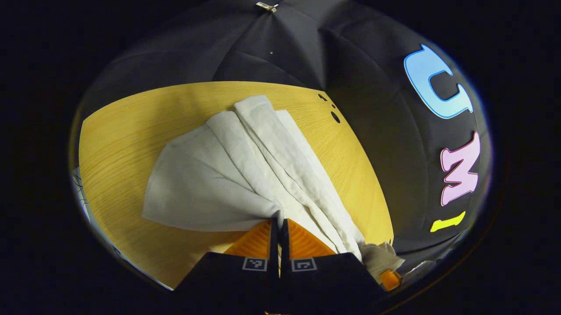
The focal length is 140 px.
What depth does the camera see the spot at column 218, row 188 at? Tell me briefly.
Depth: 12.0 cm.
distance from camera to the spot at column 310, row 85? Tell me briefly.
Maybe 51.0 cm.
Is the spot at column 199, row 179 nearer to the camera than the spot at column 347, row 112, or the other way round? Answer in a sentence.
The spot at column 199, row 179 is closest.
